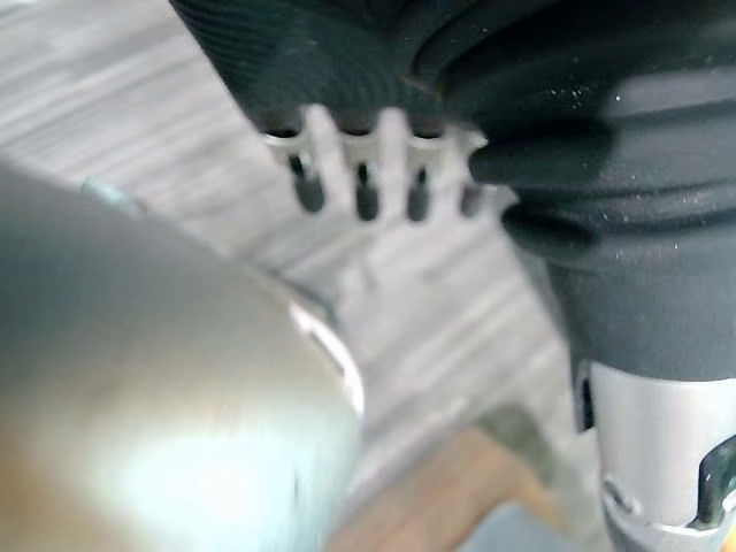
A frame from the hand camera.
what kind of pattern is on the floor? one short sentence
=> It has streaky, wood-grain-like lines.
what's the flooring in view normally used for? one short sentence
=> It's for walking on and standing things on.
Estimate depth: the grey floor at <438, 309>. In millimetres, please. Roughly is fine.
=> about 660 millimetres
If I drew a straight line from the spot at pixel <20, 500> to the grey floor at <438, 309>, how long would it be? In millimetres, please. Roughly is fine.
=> about 617 millimetres
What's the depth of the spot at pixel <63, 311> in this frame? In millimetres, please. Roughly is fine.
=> about 86 millimetres
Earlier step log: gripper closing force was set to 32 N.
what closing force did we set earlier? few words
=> 32 N
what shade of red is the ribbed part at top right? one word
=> Black
